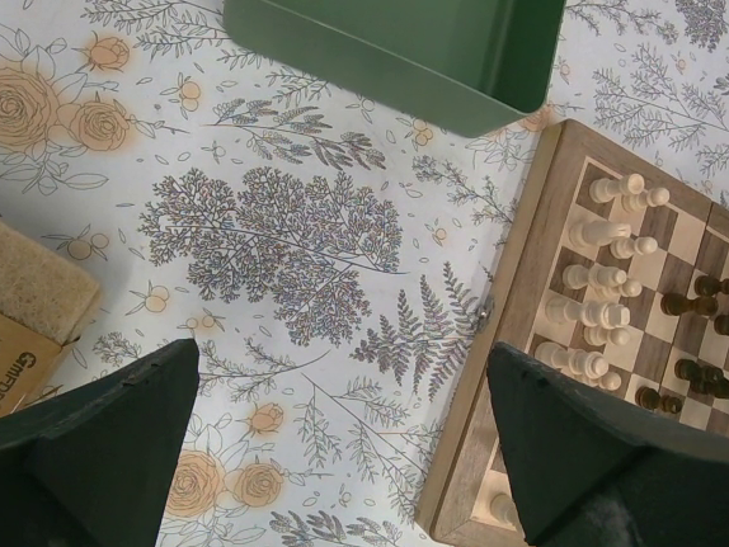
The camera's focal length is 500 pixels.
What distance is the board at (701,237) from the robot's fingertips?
Around 13.7 in to the board at (701,237).
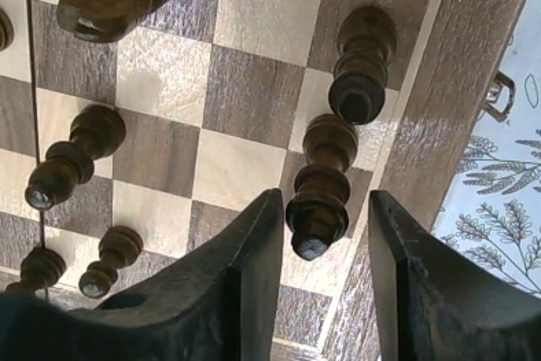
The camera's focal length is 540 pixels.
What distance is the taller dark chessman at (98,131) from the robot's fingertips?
Around 3.1 in to the taller dark chessman at (98,131).
